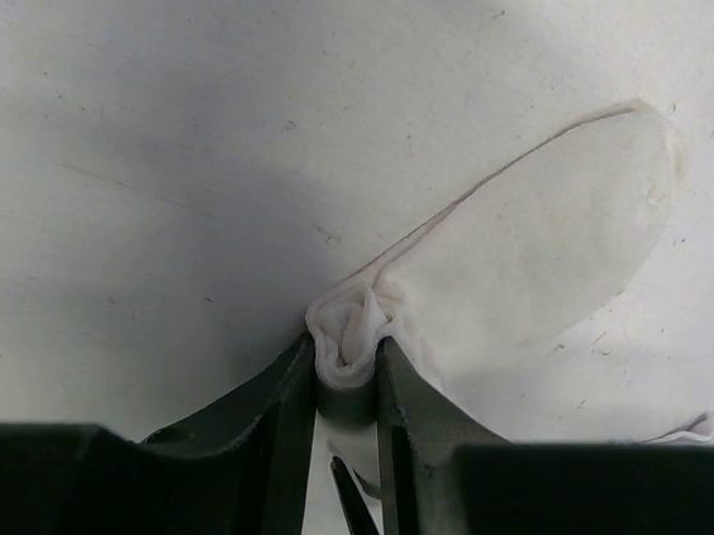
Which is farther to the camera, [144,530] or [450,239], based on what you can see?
[450,239]

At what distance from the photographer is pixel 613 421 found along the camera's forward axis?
0.311m

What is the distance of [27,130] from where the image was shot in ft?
0.301

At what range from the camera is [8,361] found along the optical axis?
111 millimetres

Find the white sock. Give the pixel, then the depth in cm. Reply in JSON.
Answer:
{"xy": [533, 244], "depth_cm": 17.4}

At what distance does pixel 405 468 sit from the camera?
70 millimetres

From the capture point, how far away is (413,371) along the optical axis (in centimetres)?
11.0

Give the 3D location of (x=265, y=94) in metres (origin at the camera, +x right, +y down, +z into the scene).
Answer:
(-0.020, -0.038, 0.109)

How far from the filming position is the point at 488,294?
17.4cm

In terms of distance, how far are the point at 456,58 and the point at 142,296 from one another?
9.8 cm

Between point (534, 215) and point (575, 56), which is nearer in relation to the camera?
point (575, 56)

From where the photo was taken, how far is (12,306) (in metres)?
0.106

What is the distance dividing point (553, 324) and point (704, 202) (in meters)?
0.097

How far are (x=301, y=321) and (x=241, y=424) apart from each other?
0.219 feet

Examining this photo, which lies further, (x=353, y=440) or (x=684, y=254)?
(x=684, y=254)

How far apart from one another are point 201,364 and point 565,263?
0.137 meters

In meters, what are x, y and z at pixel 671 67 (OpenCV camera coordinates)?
(0.107, -0.068, 0.167)

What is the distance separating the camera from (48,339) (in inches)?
4.44
